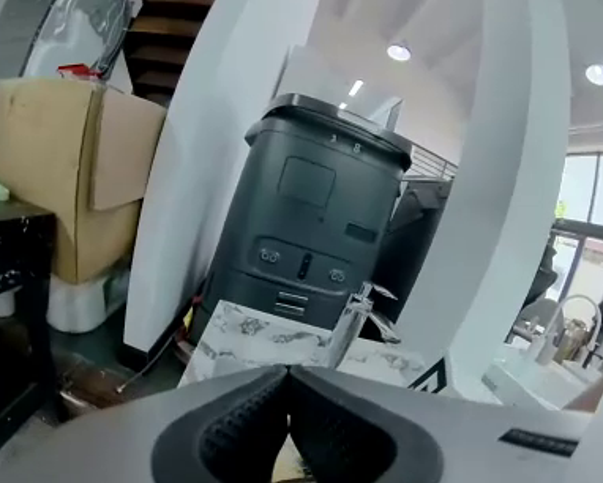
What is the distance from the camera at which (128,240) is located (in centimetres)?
59.5

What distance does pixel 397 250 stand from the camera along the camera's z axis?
108.6cm

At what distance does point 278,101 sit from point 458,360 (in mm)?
863

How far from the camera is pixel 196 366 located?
0.240 metres

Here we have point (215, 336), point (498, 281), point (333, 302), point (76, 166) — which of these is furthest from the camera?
point (333, 302)

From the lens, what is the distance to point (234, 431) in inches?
2.56

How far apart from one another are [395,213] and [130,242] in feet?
3.665

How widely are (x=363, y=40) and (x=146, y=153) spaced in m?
4.797

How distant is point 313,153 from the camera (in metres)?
0.692

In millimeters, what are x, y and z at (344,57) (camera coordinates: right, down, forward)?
(786, -3185, 3546)

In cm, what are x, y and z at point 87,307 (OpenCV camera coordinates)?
(-81.7, 24.9, 69.6)

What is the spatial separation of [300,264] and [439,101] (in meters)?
4.889

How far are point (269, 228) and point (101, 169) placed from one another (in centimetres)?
46.4

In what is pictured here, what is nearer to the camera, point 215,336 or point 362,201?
point 215,336

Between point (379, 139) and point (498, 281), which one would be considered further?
point (379, 139)

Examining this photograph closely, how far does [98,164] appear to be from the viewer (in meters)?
0.372

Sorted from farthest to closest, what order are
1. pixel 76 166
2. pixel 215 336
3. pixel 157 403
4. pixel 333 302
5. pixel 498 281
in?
pixel 333 302 > pixel 498 281 > pixel 76 166 > pixel 215 336 > pixel 157 403

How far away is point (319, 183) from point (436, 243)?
1.320ft

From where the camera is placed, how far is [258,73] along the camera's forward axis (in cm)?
96.7

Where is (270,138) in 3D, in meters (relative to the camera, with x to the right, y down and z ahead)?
(-0.092, -0.320, 0.699)

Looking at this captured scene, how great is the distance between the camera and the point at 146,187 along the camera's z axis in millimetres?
580

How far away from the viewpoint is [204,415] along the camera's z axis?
60mm
